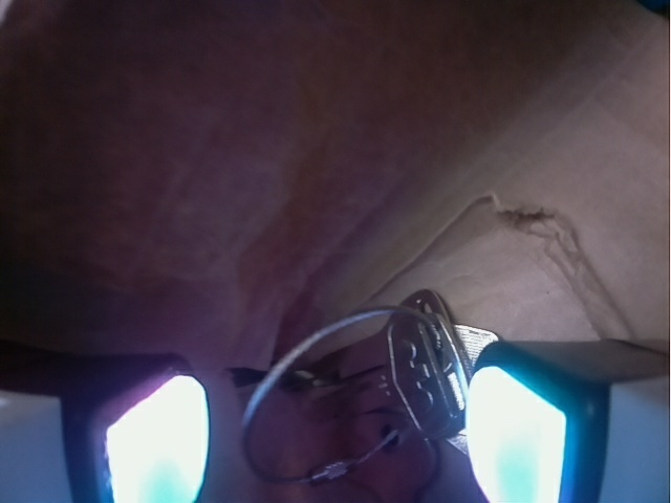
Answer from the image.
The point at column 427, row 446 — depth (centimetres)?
8.9 centimetres

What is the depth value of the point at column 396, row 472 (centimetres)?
9.3 centimetres

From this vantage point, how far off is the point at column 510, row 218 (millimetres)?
88 millimetres

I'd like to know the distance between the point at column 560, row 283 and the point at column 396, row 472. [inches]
2.6 inches

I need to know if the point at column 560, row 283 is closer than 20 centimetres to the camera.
yes

